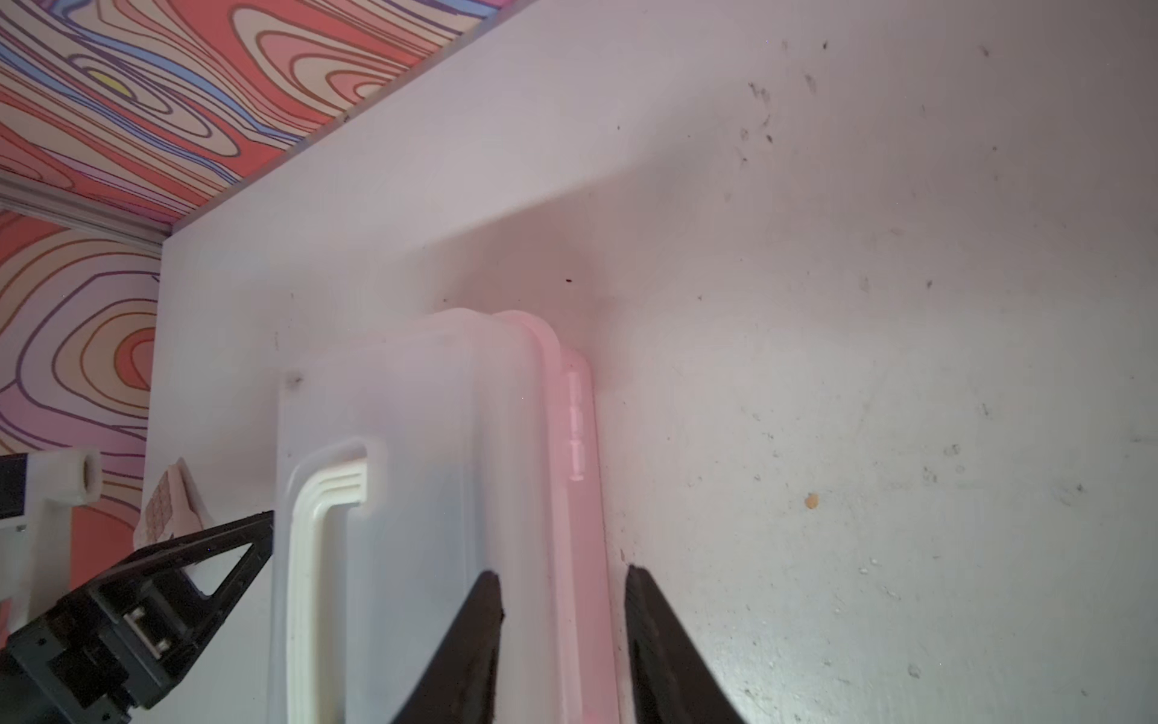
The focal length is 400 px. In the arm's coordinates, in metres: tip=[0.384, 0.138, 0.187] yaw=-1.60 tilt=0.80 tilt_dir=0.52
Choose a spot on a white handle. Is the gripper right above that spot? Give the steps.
White handle: at (335, 486)
Where the gripper would land: (683, 502)
Offset right in the image ~ -0.139 m
Offset up in the image ~ 0.013 m
Image right, in the arm's axes = (cos(yaw), sin(yaw)) = (cos(-1.60), sin(-1.60)) = (-0.029, -1.000)
Image up, in the arm's axes = (-sin(yaw), cos(yaw)) = (1.000, -0.029)
Move = offset right * image right + offset up * image up = -0.139 * (-0.029, -1.000) + 0.013 * (1.000, -0.029) = (0.017, 0.139) m
Target = tip + move = (0.384, 0.138) + (0.017, 0.139) = (0.401, 0.277) m
Distance to move = sqrt(0.017**2 + 0.139**2) = 0.140 m
Lined up (within 0.02 m)? 0.140 >= 0.02, so no
